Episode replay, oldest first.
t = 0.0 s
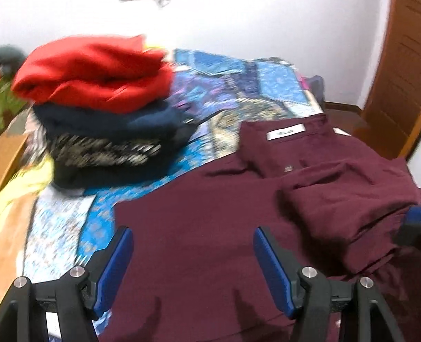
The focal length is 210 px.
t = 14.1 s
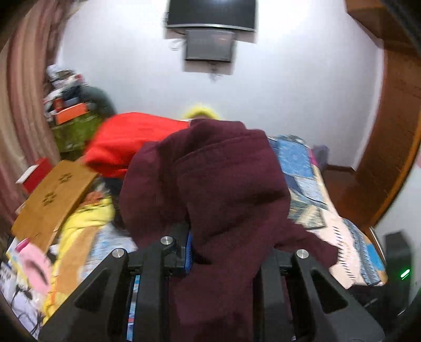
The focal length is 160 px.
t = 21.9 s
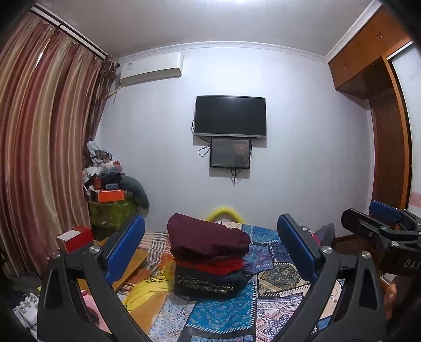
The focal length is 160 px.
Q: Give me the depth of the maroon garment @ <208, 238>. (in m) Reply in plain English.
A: The distance between the lens and the maroon garment @ <208, 238> is 0.47 m.
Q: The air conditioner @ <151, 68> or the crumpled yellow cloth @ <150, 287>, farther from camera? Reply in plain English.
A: Of the air conditioner @ <151, 68> and the crumpled yellow cloth @ <150, 287>, the one sitting further away is the air conditioner.
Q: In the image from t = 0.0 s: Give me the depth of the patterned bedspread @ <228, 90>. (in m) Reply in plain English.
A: The patterned bedspread @ <228, 90> sits 0.50 m from the camera.
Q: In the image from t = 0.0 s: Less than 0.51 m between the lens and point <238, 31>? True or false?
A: false
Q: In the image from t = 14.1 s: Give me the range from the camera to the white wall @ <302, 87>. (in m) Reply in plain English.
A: As far as I can tell, the white wall @ <302, 87> is 1.15 m from the camera.
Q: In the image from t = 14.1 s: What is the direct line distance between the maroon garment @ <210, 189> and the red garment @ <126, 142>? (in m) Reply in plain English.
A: Between the maroon garment @ <210, 189> and the red garment @ <126, 142>, the distance is 0.24 m.
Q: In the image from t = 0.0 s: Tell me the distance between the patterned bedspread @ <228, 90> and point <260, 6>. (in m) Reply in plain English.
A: distance from the patterned bedspread @ <228, 90> to point <260, 6> is roughly 1.15 m
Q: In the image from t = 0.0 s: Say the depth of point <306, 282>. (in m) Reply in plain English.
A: Point <306, 282> lies at roughly 0.07 m from the camera.
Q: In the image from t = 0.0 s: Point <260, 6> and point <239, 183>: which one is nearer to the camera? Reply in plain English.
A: Comparing point <260, 6> and point <239, 183>, the smaller distance from the camera belongs to point <239, 183>.
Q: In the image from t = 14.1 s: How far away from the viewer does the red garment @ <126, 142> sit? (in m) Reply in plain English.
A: The z-distance from the camera to the red garment @ <126, 142> is 0.26 m.
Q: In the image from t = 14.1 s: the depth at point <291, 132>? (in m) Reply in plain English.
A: The depth of point <291, 132> is 1.42 m.
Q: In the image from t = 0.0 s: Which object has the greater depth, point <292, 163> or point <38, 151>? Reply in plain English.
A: From the camera's viewpoint, the farther of point <292, 163> and point <38, 151> is point <38, 151>.
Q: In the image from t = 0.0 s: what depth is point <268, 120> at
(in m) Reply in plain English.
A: The camera sees point <268, 120> at a depth of 0.39 m.
